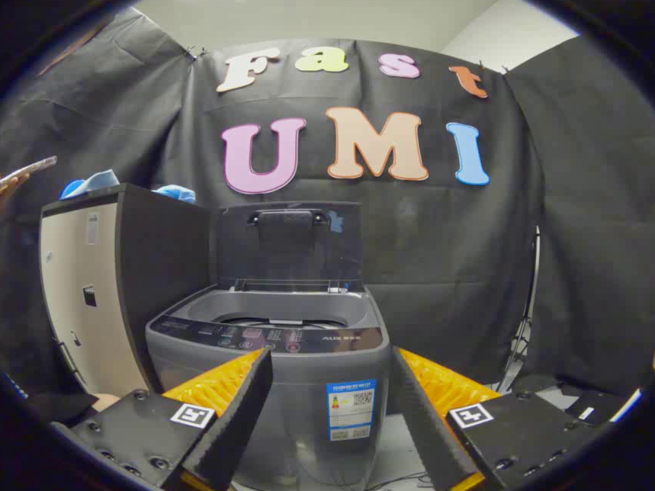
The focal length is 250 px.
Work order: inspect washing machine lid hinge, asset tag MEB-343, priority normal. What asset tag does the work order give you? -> The asset tag on the work order is MEB-343.
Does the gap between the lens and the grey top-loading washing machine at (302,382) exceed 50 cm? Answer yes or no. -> No.
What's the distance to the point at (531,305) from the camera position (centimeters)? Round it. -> Approximately 76 cm.
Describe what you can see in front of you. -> A grey top-loading washing machine stands with its lid open between my two gripper fingers, beside a cabinet and in front of a black cloth backdrop with colourful letters reading "Fast UMI".
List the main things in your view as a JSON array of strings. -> ["grey top-loading washing machine", "cabinet with a light front and dark side", "black cloth backdrop", "colourful letters", "blue items on top of the cabinet", "black and yellow gripper fingers"]
